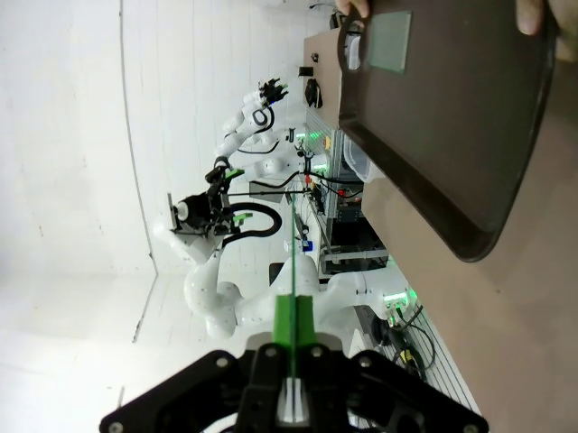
Point 79,308 is how far from the camera?
Options: 3.18 meters | 5.01 meters
3.18 meters
how far apart point 79,308 and point 236,308
Options: 1.24 meters | 1.98 meters | 3.16 meters
3.16 meters
How far would I have to move to get from point 550,201 to point 343,198 in a straight line?
Options: 1.01 meters | 1.78 meters
1.78 meters
which of point 194,97 and point 550,201 does the camera see from farther away
Options: point 194,97 | point 550,201
point 194,97
